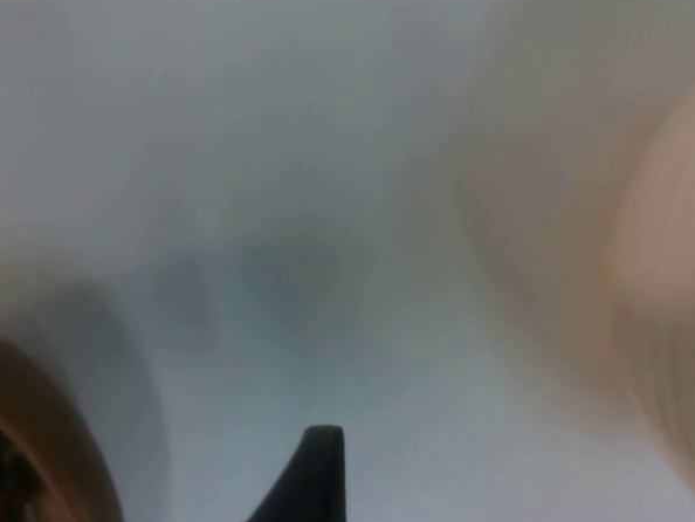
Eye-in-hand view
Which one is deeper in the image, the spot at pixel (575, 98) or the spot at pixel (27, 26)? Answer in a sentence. The spot at pixel (575, 98) is deeper.
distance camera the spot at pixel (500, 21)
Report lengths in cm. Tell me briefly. 17.0 centimetres or so.
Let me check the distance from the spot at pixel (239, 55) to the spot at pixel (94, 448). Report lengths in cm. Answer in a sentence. I'd say 8.7 centimetres.
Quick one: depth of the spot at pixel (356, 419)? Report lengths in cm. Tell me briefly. Depth: 17.1 centimetres.
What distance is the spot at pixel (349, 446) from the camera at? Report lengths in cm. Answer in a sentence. The depth is 17.2 centimetres.
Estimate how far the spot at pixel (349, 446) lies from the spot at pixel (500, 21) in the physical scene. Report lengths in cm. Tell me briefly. Straight line: 10.7 centimetres.
